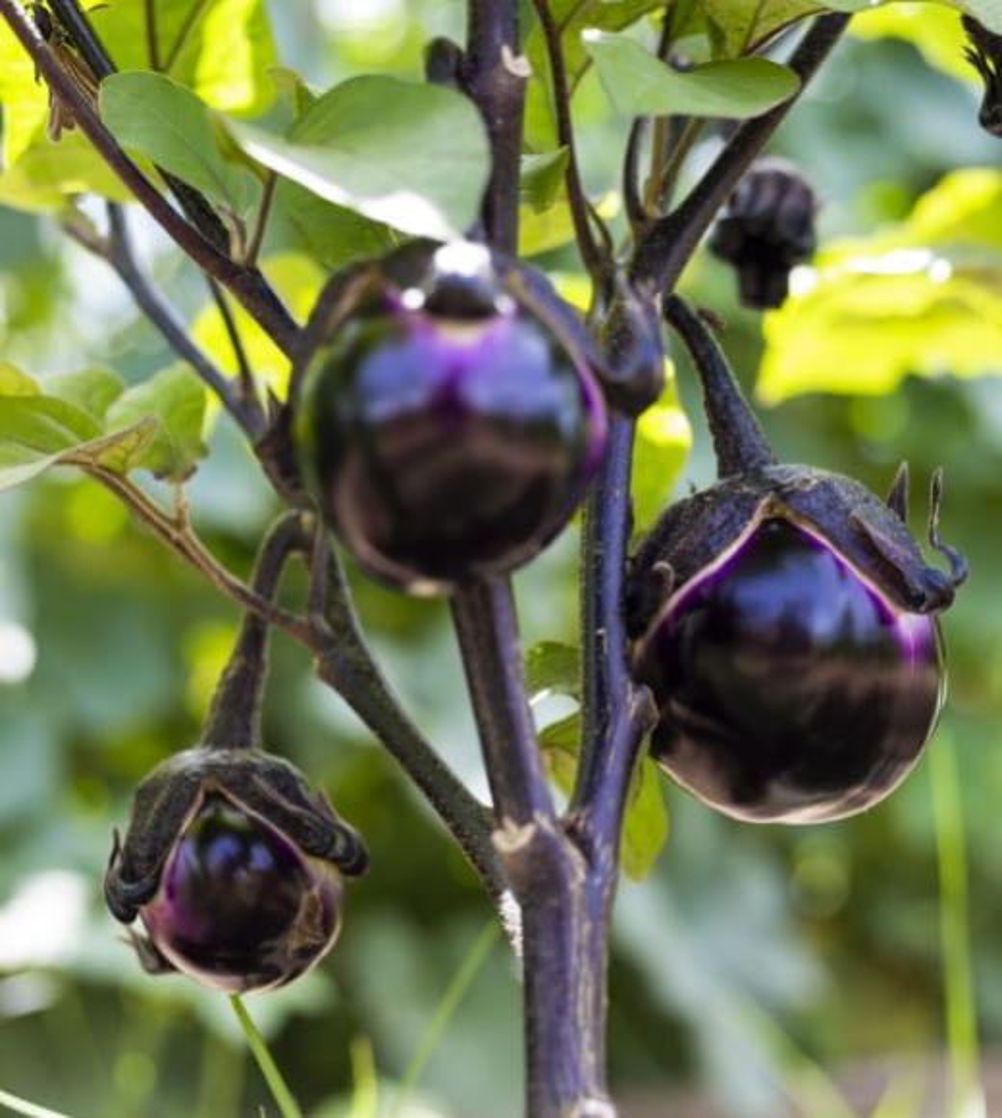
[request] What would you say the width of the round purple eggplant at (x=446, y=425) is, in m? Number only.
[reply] 0.068
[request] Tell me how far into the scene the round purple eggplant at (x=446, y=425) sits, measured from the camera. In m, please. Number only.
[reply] 0.646
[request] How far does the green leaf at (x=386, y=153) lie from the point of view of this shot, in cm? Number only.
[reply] 68.1
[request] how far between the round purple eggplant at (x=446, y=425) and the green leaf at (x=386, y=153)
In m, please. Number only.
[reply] 0.075
